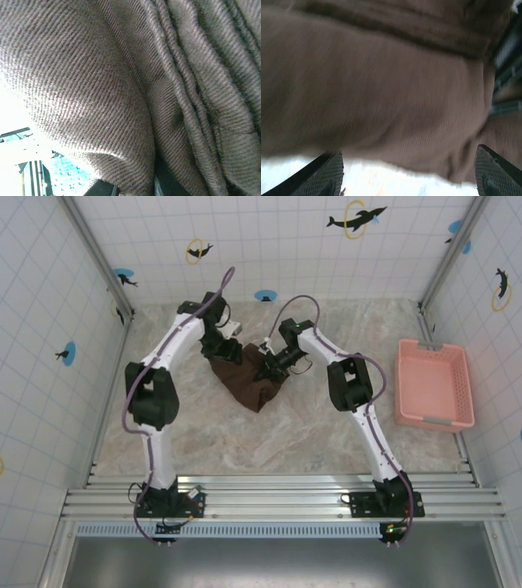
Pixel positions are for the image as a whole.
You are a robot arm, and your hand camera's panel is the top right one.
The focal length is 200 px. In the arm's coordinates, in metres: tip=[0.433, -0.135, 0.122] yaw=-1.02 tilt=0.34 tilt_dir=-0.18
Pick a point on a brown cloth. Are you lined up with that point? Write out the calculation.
Brown cloth: pixel (371, 77)
Where the gripper would land: (399, 134)
Error right in the image ≈ -0.015 m
Error up in the image ≈ 0.034 m
Image right, in the arm's axes = (cos(yaw), sin(yaw)) = (cos(-1.02), sin(-1.02)) = (0.523, -0.852)
Image up, in the arm's axes = (-sin(yaw), cos(yaw)) = (0.852, 0.523)
Move = error right · image right + error up · image up = -0.015 · (0.523, -0.852) + 0.034 · (0.852, 0.523) = (0.021, 0.031) m
Goal = tip + move = (0.433, -0.135) + (0.021, 0.031) = (0.454, -0.104) m
Length of the move = √(0.021² + 0.031²) = 0.037 m
Lined up (within 0.02 m)? 0.037 ≥ 0.02, so no
